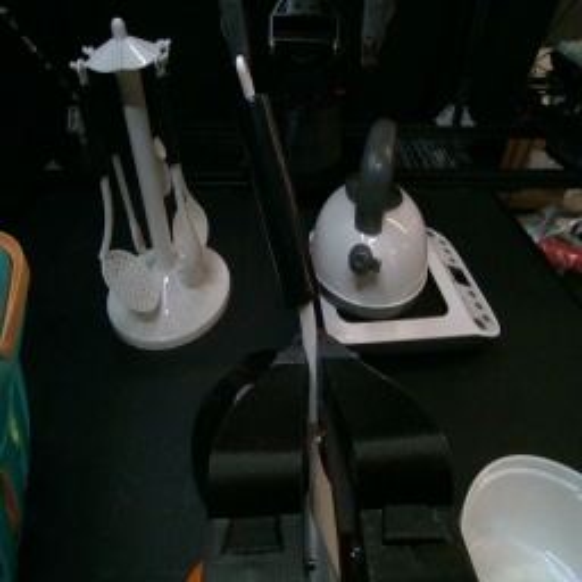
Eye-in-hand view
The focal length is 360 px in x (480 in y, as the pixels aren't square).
Input: Estimate depth: pixel (421, 478). Reply in plain English.
Output: Along the camera's viewing axis, pixel (421, 478) is 7.0 cm out.
Input: Find the depth of pixel (549, 483). Reply in plain English.
Output: The image puts pixel (549, 483) at a depth of 22.3 cm.
Input: If you measured straight from pixel (369, 501) to pixel (221, 496) with a ruler, what would you get? Reply in plain English.
Output: The distance of pixel (369, 501) from pixel (221, 496) is about 2.9 cm.
